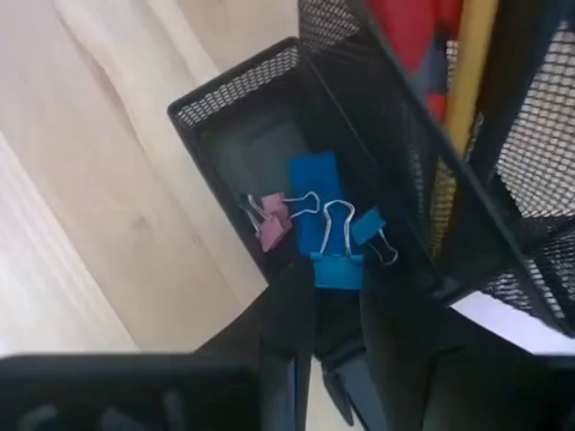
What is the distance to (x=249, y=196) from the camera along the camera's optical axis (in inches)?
6.60

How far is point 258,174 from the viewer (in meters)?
0.17

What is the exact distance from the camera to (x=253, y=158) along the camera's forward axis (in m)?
0.17

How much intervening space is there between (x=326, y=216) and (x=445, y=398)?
10.9 cm

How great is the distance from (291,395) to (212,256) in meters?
0.11

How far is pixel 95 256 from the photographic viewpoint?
170 millimetres

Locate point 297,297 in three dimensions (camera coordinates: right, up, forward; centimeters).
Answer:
(0.2, -1.7, 7.8)

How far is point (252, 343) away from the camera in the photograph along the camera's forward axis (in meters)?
0.06

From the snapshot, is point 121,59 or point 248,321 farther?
point 121,59

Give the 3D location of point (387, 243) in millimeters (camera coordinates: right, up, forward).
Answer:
(42, -12, 160)

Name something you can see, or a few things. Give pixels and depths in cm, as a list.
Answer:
- blue binder clip [333, 244]: 15.8 cm
- pink binder clip [270, 222]: 16.5 cm
- thin wooden pencil [466, 72]: 9.6 cm
- flat blue block [310, 196]: 16.3 cm

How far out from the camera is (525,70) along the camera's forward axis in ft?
0.30

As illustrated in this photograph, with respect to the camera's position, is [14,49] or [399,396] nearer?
[399,396]

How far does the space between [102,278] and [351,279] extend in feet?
0.35

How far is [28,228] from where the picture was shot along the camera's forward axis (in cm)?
17.1

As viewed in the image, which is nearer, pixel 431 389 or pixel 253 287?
pixel 431 389

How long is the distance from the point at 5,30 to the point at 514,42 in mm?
199

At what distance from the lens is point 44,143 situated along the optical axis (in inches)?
6.75
